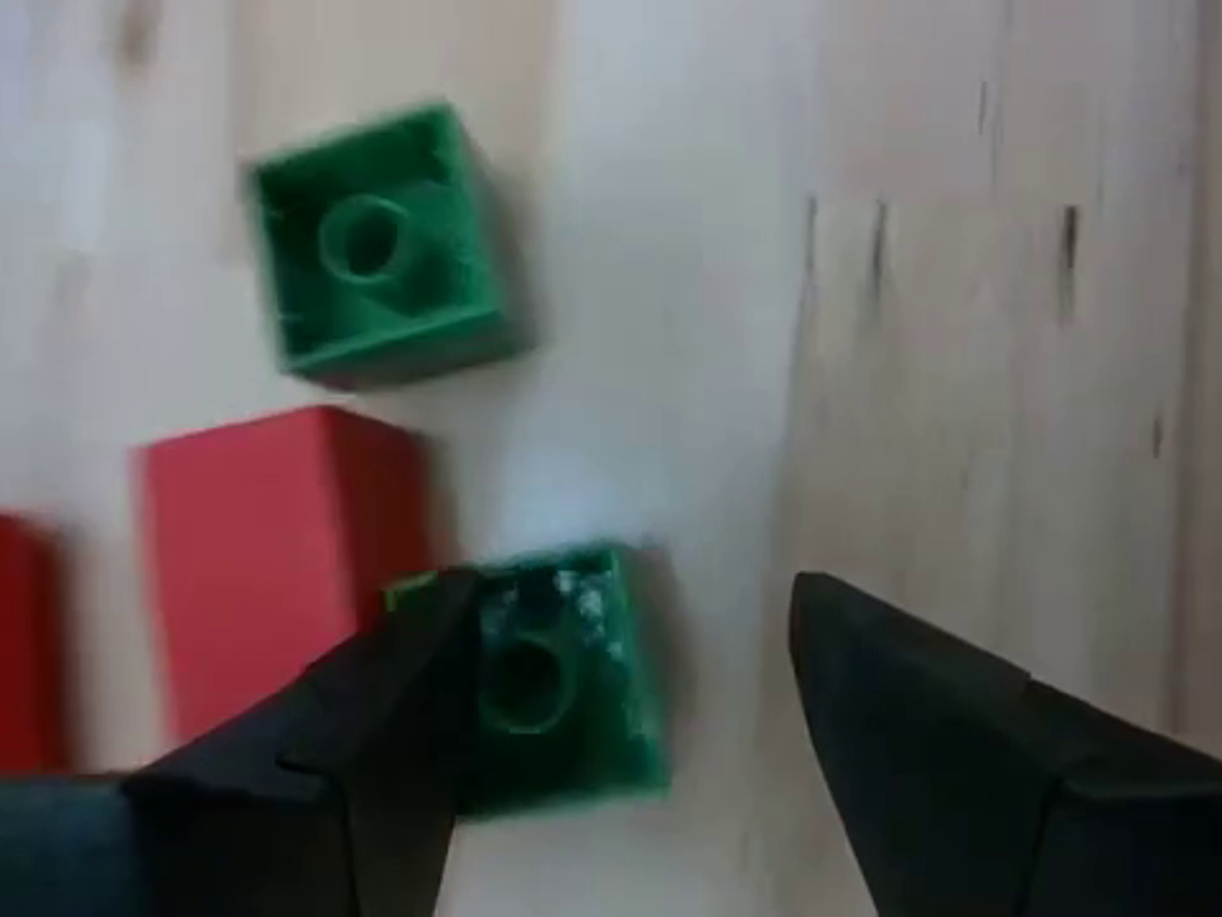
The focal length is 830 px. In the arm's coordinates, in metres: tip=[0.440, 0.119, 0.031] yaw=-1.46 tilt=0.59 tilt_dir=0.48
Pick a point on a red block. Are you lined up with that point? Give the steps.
Red block: pixel (276, 551)
Going straight down, the gripper lands at: (643, 610)
Error right in the image ≈ -0.045 m
Error up in the image ≈ 0.008 m
Image right, in the arm's axes = (cos(yaw), sin(yaw)) = (cos(-1.46), sin(-1.46)) = (0.111, -0.994)
Image up, in the arm's axes = (-sin(yaw), cos(yaw)) = (0.994, 0.111)
Move = error right × image right + error up × image up = -0.045 × (0.111, -0.994) + 0.008 × (0.994, 0.111) = (0.003, 0.046) m
Target = tip + move = (0.440, 0.119) + (0.003, 0.046) = (0.443, 0.165) m
Length of the move = √(0.003² + 0.046²) = 0.046 m
Lined up (within 0.02 m)? 0.046 ≥ 0.02, so no
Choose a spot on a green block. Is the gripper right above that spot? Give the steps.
Green block: pixel (558, 676)
Going straight down, the gripper lands at: (643, 610)
Error right in the image ≈ -0.011 m
Error up in the image ≈ -0.009 m
Image right, in the arm's axes = (cos(yaw), sin(yaw)) = (cos(-1.46), sin(-1.46)) = (0.111, -0.994)
Image up, in the arm's axes = (-sin(yaw), cos(yaw)) = (0.994, 0.111)
Move = error right × image right + error up × image up = -0.011 × (0.111, -0.994) + (-0.009) × (0.994, 0.111) = (-0.010, 0.010) m
Target = tip + move = (0.440, 0.119) + (-0.010, 0.010) = (0.430, 0.129) m
Length of the move = √((-0.010)² + 0.010²) = 0.014 m
Lined up (within 0.02 m)? 0.014 < 0.02, so yes
